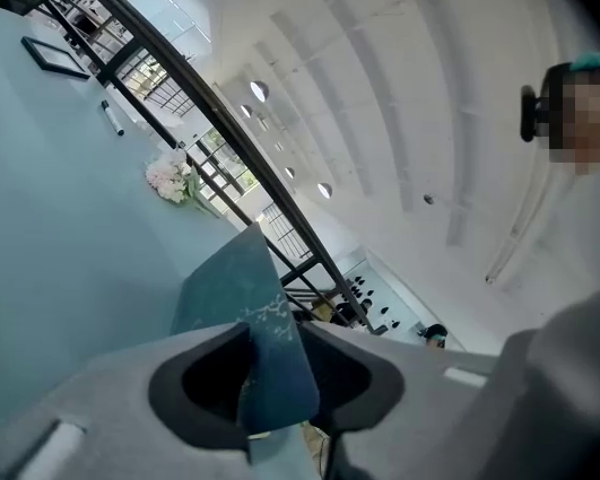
Input: How far away does the spot at (297, 220) sit from the point where this was shot?
Output: ~0.88 m.
Input: please estimate depth for the spot at (354, 90)
Output: ~2.72 m.
Input: Which of the spot at (391, 326) and the spot at (215, 220) is at the front, depth-wise?
Output: The spot at (215, 220).
Input: Range to the spot at (148, 215)?
Output: ~0.23 m.
Input: What is the depth value of the spot at (435, 247)?
Output: ~3.71 m.
Input: distance the spot at (435, 247) and the spot at (148, 215)
Output: ~5.02 m.
Input: Please estimate how far the spot at (354, 90) lies from the spot at (391, 326).
Output: ~6.03 m.
Input: How far away from the viewer does the spot at (310, 104) sit?
Output: ~3.84 m.
